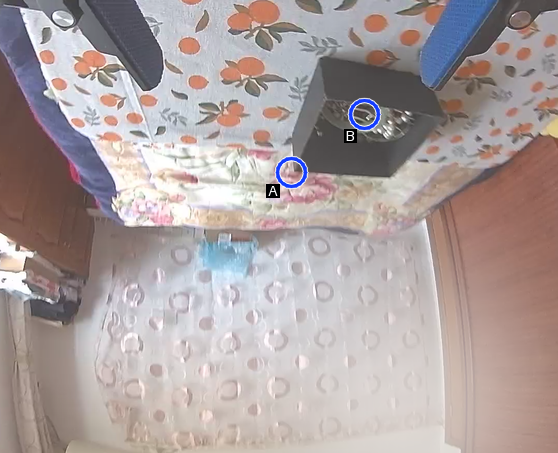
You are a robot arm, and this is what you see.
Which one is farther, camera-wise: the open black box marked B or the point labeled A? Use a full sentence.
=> Of the open black box marked B and the point labeled A, the one with the larger depth is the point labeled A.
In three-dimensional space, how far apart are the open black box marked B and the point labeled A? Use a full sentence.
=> Measured point to point, the open black box marked B and the point labeled A are 73.9 cm apart.
